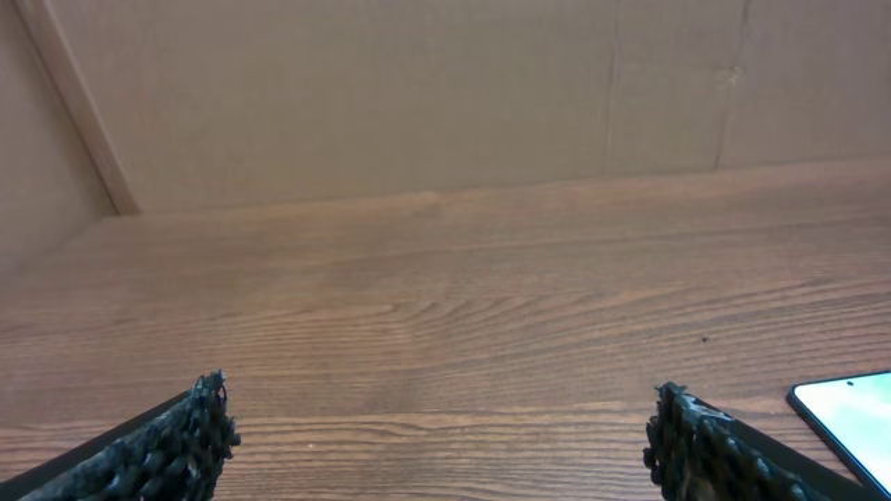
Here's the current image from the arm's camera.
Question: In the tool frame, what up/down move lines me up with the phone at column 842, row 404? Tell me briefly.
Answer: Shift 0.124 m down.

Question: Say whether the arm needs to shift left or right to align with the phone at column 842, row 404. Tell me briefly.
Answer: Right, no doubt.

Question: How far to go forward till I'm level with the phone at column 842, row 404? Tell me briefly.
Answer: Close to 0.126 m.

